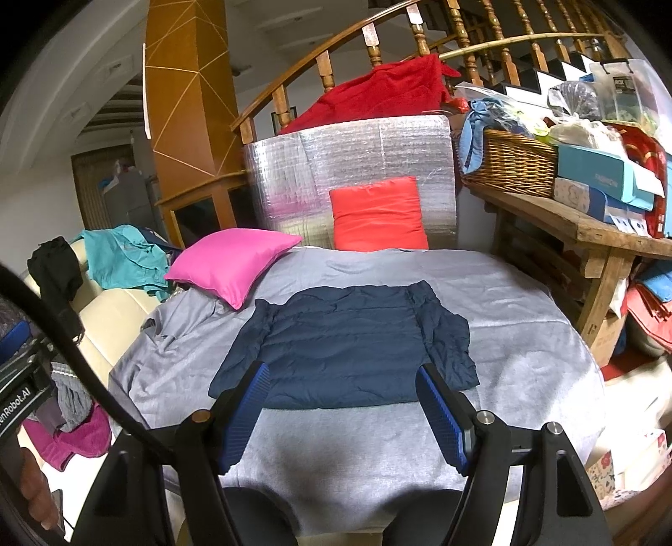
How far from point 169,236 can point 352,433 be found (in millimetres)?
1312

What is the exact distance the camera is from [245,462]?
34.3cm

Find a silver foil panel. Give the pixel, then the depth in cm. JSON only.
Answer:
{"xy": [349, 168], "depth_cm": 112.2}

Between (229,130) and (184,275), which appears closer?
(184,275)

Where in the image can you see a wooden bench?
[580, 227]

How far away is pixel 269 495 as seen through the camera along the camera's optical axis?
11.78 inches

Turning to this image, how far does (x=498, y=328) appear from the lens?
19.97 inches

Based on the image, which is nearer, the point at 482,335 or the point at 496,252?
the point at 482,335

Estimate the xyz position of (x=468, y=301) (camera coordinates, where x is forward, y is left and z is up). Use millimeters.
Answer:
(613, -331, -17)

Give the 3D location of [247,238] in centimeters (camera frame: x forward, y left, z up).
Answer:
(86.0, 33.0, 20.1)

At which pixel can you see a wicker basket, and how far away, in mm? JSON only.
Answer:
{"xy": [508, 166], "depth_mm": 638}

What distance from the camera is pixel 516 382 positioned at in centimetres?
36.7

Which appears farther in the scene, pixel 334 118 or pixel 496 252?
pixel 496 252

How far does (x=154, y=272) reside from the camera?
80.2 centimetres

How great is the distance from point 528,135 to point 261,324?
96.8cm

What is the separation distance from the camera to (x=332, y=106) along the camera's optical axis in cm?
96.5

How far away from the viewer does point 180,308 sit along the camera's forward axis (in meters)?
0.771

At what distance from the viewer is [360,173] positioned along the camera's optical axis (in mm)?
1127

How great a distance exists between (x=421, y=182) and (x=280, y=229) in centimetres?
75.2

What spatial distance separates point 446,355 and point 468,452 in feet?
1.208
